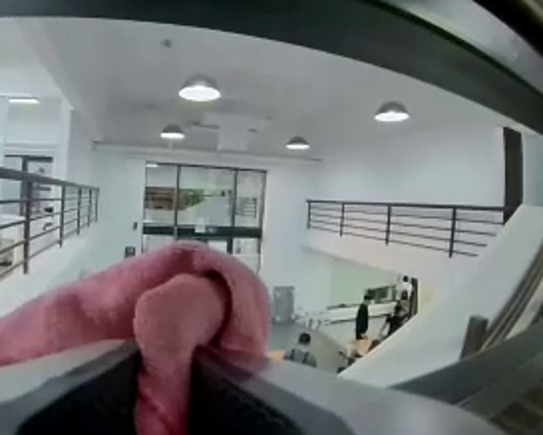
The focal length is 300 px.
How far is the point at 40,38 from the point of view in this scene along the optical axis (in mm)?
1586

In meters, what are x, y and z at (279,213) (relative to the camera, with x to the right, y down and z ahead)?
(0.211, -0.100, 7.859)

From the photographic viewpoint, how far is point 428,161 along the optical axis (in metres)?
5.480

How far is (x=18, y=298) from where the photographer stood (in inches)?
55.36

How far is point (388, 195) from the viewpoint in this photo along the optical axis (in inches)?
241.08

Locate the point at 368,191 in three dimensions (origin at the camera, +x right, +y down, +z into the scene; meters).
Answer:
(2.068, -0.523, 6.574)

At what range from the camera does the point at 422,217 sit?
5423 mm

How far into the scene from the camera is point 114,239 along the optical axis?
622.2 centimetres

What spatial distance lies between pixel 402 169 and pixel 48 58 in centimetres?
600.8

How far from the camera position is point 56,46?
1.825m

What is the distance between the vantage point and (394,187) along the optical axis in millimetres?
6039

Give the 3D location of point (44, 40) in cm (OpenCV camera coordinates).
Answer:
(-165.7, -139.8, 161.9)

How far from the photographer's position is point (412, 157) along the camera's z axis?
5774mm
